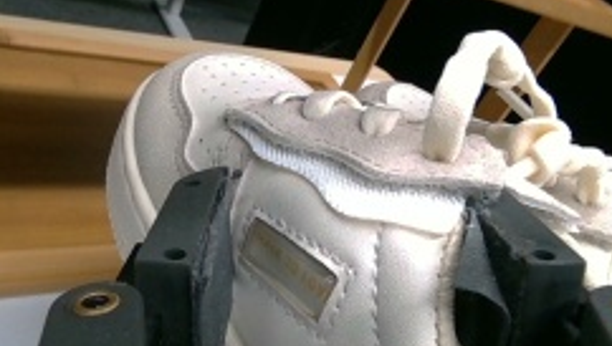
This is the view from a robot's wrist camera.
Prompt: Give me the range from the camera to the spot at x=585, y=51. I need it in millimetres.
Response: 1105

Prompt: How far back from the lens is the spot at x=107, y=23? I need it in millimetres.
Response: 1725

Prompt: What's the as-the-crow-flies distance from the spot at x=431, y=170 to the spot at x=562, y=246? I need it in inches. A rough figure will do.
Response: 1

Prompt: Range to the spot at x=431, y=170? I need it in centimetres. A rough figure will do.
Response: 9

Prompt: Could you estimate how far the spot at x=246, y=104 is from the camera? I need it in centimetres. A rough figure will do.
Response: 12

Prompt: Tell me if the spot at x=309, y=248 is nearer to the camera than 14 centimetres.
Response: yes

